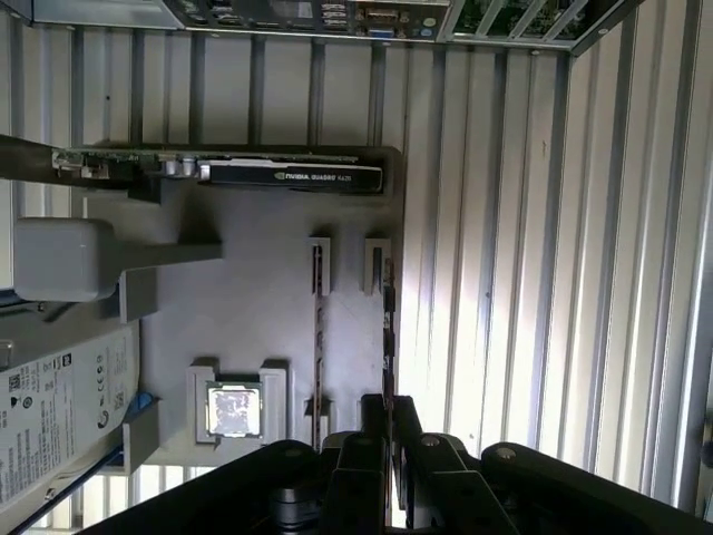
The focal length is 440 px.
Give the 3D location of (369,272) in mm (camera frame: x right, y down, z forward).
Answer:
(8, 0, 276)

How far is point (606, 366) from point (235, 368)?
0.25 meters

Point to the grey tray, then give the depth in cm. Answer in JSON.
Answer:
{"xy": [245, 300], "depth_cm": 28.8}

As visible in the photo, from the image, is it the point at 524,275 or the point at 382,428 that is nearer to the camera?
the point at 382,428

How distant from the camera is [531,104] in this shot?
0.28 m

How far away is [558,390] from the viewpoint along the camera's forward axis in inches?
11.82

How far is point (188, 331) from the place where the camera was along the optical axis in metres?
0.29

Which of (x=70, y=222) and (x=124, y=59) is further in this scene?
(x=124, y=59)

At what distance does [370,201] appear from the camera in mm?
283

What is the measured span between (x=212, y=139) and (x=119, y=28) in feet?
0.30

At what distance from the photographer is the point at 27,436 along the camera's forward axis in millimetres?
196

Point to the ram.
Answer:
(387, 312)

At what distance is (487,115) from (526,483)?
0.24m

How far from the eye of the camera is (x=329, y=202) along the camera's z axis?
282 mm

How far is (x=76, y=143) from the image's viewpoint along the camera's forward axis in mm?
287

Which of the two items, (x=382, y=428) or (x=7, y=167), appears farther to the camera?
(x=7, y=167)

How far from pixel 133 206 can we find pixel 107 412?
12.8 centimetres

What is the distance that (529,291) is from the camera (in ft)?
0.96

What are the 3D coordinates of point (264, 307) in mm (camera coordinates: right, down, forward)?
(-61, 23, 288)

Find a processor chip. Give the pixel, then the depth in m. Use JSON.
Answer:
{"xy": [234, 408], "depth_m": 0.283}
